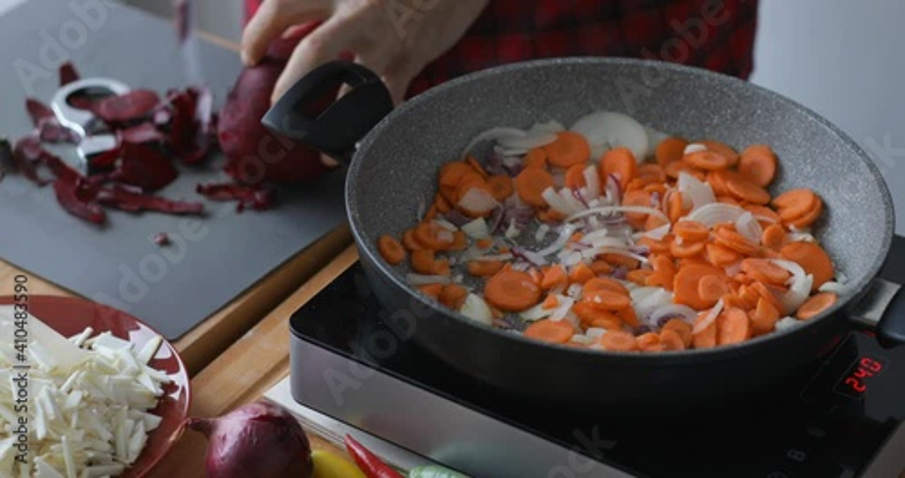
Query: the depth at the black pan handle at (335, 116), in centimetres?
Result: 113.2 centimetres
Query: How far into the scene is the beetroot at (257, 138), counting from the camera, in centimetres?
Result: 130.4 centimetres
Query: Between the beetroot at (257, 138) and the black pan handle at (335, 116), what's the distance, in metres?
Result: 0.182 metres
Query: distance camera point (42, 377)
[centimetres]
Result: 108.3 centimetres
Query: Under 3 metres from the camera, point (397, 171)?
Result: Yep
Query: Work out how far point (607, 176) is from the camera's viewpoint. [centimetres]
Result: 117.4 centimetres
